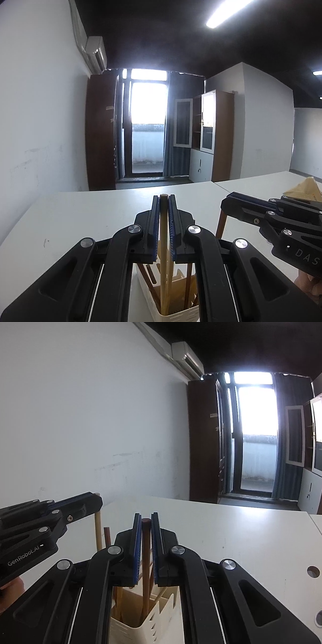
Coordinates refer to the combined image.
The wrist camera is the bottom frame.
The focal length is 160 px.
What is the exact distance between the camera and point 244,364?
6.386 feet

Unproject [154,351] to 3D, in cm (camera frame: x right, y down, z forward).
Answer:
(-3.3, -134.9, 126.9)

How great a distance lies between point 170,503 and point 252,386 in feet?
9.420

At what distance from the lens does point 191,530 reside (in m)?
0.634

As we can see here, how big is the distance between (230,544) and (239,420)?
2.771 meters

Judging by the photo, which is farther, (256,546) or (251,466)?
(251,466)

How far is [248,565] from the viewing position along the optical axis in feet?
1.309

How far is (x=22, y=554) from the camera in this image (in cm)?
6.0

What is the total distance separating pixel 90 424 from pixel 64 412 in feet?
0.619

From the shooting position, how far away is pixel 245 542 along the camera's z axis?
1.672 ft

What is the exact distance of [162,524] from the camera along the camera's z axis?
69.5 cm

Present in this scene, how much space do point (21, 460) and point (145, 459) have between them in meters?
0.961

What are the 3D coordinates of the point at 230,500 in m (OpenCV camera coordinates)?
(1.223, 0.310, 2.657)

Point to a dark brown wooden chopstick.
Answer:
(146,561)

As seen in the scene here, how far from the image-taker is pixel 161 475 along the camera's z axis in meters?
1.596

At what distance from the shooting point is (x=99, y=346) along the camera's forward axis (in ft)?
2.383

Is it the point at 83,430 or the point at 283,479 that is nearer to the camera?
the point at 83,430
